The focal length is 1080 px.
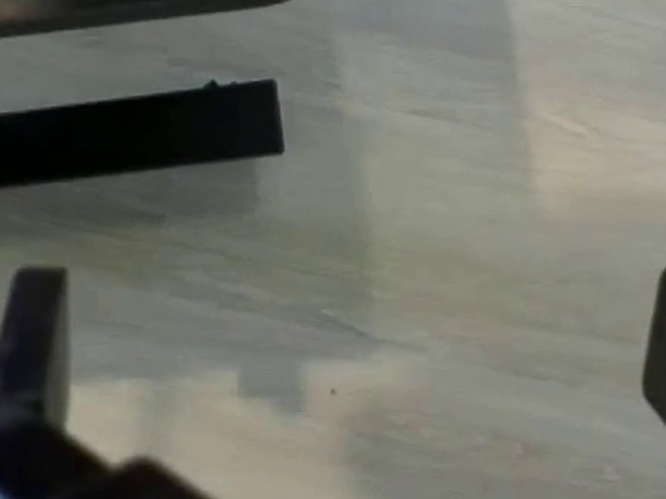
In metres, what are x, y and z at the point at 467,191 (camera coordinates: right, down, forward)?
(0.130, -0.059, 1.115)

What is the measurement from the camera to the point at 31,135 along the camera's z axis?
1000 millimetres

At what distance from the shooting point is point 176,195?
1083 millimetres

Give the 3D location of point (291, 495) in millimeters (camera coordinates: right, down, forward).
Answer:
(-43, 236, 1067)

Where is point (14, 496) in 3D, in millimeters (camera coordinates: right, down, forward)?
(-29, 23, 98)

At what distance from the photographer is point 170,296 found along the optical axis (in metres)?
1.073

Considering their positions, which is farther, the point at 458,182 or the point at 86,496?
the point at 458,182

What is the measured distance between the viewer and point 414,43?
1.126 m

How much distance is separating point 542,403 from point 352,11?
0.432 meters

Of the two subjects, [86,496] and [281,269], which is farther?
[281,269]

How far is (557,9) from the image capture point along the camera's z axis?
3.753 feet

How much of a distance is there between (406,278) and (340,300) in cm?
6.9

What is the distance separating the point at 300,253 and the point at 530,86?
0.288 meters

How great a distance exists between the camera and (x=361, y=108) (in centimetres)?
111.3

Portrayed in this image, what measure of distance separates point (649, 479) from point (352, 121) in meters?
0.441

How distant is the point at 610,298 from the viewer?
1.119m

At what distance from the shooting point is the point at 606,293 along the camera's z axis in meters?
1.118

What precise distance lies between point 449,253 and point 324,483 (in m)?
0.257

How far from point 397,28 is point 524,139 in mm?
169

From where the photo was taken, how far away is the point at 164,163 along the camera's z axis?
3.331 ft
